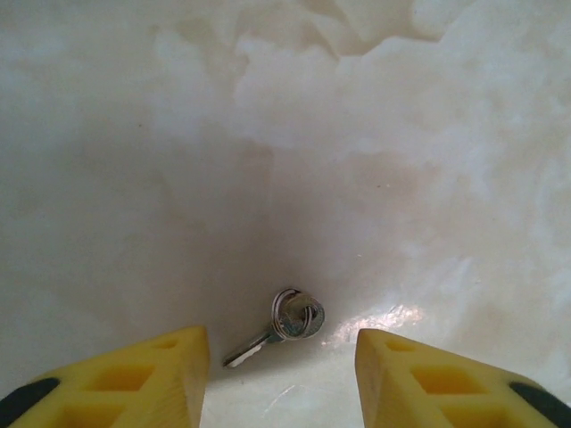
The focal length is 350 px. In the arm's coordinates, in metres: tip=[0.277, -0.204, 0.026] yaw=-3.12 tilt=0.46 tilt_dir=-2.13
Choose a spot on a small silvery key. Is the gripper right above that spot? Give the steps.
Small silvery key: pixel (290, 322)
Going straight down, the gripper lands at: (270, 325)
Offset right in the image ≈ 0.006 m
Offset up in the image ≈ 0.001 m
Image right, in the arm's axes = (cos(yaw), sin(yaw)) = (cos(-3.12), sin(-3.12)) = (-1.000, -0.022)
Image up, in the arm's axes = (-sin(yaw), cos(yaw)) = (0.022, -1.000)
Move = offset right * image right + offset up * image up = 0.006 * (-1.000, -0.022) + 0.001 * (0.022, -1.000) = (-0.006, -0.001) m
Target = tip + move = (0.277, -0.204) + (-0.006, -0.001) = (0.271, -0.205) m
Distance to move = sqrt((-0.006)^2 + (-0.001)^2) = 0.006 m
Lined up (within 0.02 m)? 0.006 < 0.02, so yes
